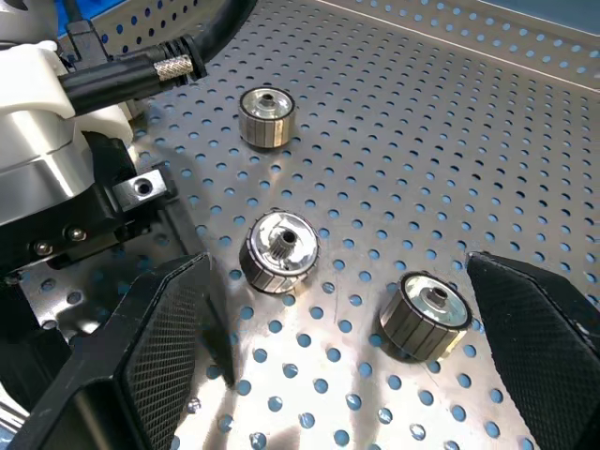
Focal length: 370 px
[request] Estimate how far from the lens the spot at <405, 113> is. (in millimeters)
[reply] 283 millimeters
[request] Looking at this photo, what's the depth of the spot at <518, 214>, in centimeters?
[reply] 23.6 centimeters
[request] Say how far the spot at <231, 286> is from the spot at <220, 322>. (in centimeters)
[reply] 1.9 centimeters
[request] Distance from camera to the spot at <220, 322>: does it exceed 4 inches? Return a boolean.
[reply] true
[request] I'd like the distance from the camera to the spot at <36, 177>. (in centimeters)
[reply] 6.8 centimeters
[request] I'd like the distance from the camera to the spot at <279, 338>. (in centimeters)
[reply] 17.3 centimeters
